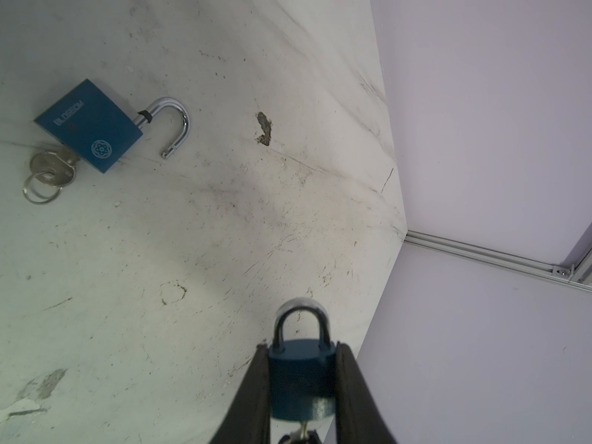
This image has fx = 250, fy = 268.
Between the blue padlock located at (298, 384) and the point at (330, 284), the distance is 376 mm.
Between the point at (92, 116) and the point at (274, 131), the distance is 161 mm.
Between the point at (496, 349) and the point at (408, 107), the distance is 559 mm.
Between the point at (129, 170) and the point at (443, 254), the distance is 800 mm.
Comparing the point at (408, 107) and the blue padlock located at (298, 384), the smaller distance from the camera belongs to the blue padlock located at (298, 384).
Along the camera's viewing axis, the point at (274, 131) is 273 mm out.
